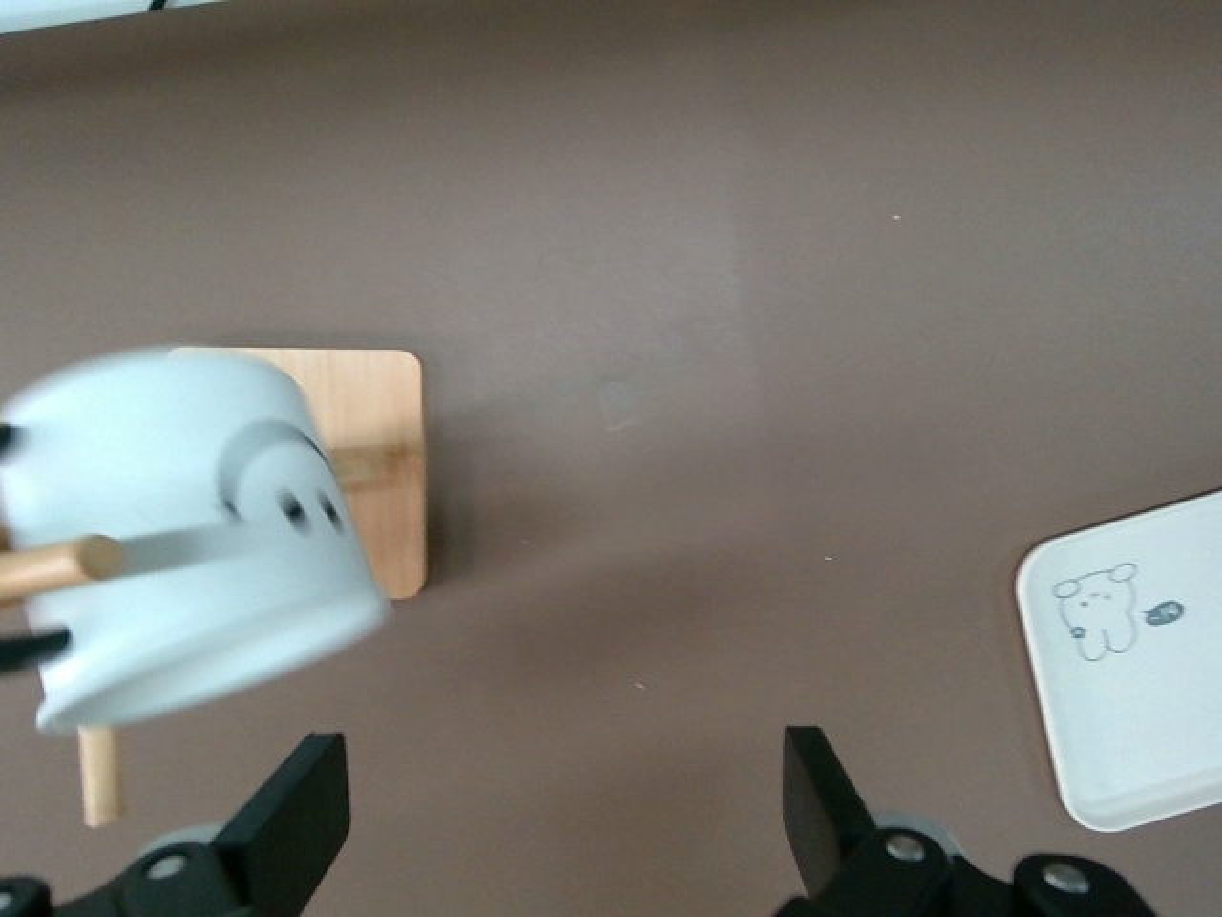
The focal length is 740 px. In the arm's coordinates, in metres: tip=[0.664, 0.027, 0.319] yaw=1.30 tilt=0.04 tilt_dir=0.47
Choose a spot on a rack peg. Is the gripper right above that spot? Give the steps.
Rack peg: at (60, 568)
Going straight down, the gripper lands at: (587, 502)
Error right in the image ≈ -0.114 m
Error up in the image ≈ 0.041 m, ignoring height (the point only appears below the landing spot because of the viewpoint)
Image right, in the arm's axes = (cos(yaw), sin(yaw)) = (cos(1.30), sin(1.30)) = (0.267, 0.964)
Image up, in the arm's axes = (-sin(yaw), cos(yaw)) = (-0.964, 0.267)
Move = error right * image right + error up * image up = -0.114 * (0.267, 0.964) + 0.041 * (-0.964, 0.267) = (-0.070, -0.099) m
Goal = tip + move = (0.664, 0.027) + (-0.070, -0.099) = (0.594, -0.072) m
Distance to move = sqrt((-0.070)^2 + (-0.099)^2) = 0.121 m
Lined up (within 0.02 m)? 0.121 >= 0.02, so no
